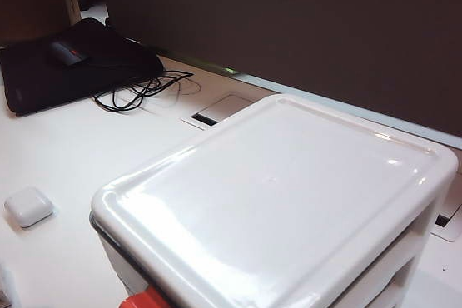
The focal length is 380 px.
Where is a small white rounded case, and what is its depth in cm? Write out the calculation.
Location: (28, 206)
Edge pixels: (14, 218), (43, 194)
Span in pixels = √((43 - 14)² + (218 - 194)²) = 38 px
Physical span ≈ 4.2 cm
Distance = focal length × physical span / span in pixels = 380 × 4.2 / 38 = 42.0 cm
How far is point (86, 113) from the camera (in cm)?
64.8
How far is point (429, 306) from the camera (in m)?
0.315
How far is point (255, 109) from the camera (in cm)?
27.4
